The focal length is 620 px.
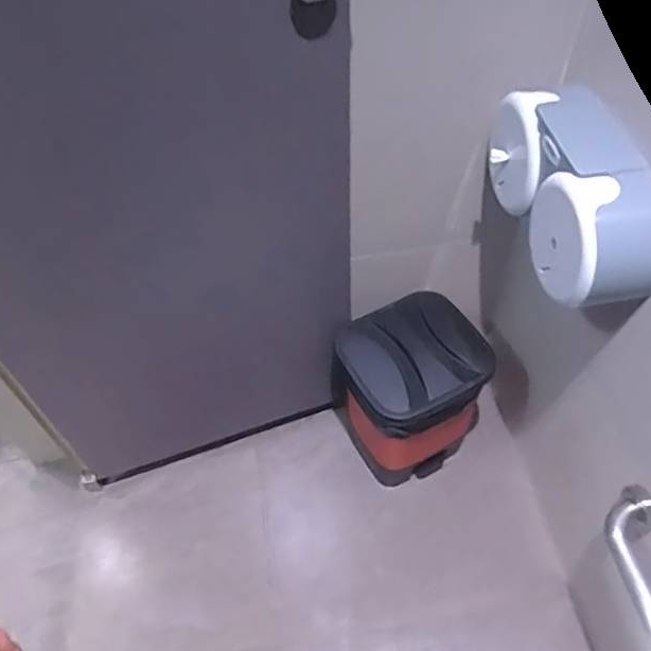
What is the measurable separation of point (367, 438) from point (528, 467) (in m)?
0.372

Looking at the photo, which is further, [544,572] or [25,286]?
[544,572]

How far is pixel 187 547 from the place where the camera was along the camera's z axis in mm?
1323

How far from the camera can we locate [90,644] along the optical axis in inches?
48.20

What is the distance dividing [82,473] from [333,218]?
78.3cm

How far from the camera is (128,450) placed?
1.372 metres

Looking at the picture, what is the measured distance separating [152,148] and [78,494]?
1.037 metres

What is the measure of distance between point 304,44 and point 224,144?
0.590 ft

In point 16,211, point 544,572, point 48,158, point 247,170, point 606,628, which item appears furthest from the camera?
point 544,572

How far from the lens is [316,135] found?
1.018m

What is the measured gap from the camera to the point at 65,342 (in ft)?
3.838

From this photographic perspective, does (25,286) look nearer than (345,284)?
Yes

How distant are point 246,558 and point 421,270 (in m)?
0.713

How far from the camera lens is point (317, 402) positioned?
1459 millimetres

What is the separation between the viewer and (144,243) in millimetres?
1035

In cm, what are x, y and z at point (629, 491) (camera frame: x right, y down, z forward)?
(46.3, 25.3, 94.3)

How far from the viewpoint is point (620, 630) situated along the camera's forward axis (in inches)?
43.27

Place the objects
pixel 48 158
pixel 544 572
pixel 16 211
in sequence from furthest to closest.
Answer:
pixel 544 572
pixel 16 211
pixel 48 158

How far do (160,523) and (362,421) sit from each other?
502 millimetres

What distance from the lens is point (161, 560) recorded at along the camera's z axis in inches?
51.63

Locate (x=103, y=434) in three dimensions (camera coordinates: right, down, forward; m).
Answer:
(-0.479, 0.234, 1.332)

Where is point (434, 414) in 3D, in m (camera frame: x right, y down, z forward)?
(0.200, 0.164, 1.144)
